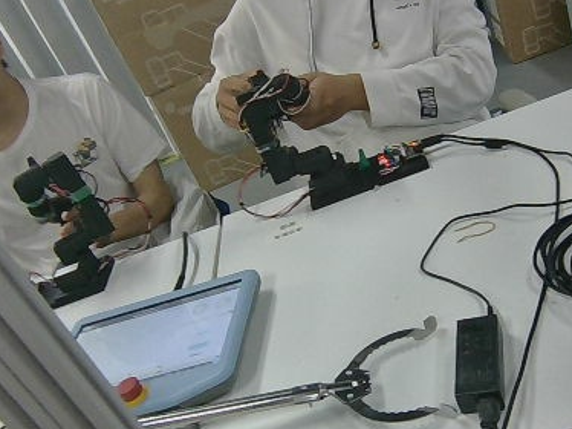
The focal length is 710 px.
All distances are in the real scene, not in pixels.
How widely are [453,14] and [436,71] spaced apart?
0.150 m

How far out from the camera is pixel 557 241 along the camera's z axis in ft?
2.662

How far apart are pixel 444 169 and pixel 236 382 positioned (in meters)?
0.452

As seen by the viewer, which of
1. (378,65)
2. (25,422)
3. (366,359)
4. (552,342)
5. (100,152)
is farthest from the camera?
(100,152)

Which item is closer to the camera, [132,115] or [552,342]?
[552,342]

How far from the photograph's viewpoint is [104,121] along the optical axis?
5.003ft

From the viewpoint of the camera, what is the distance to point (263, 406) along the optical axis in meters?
0.765

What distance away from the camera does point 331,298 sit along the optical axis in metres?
0.917

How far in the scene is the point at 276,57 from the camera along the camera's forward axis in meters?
1.422

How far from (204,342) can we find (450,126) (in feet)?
2.188

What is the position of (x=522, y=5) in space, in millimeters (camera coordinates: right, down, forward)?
(958, -852, 2830)

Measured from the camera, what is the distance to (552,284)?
2.500ft

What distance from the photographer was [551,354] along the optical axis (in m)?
0.692

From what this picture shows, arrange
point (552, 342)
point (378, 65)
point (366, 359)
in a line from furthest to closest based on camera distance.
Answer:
1. point (378, 65)
2. point (366, 359)
3. point (552, 342)

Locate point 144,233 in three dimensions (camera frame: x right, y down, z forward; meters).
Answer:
(-0.260, 0.036, 1.360)

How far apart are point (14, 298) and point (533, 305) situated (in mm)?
539

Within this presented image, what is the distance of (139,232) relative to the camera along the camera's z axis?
1347mm

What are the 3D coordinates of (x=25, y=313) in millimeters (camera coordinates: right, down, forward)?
(-151, 58, 433)

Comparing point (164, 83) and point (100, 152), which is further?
point (164, 83)

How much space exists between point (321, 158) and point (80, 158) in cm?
59.6

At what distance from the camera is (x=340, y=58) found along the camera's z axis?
1.366 m

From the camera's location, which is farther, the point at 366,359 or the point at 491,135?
the point at 491,135

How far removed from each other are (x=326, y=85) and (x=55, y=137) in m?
0.602
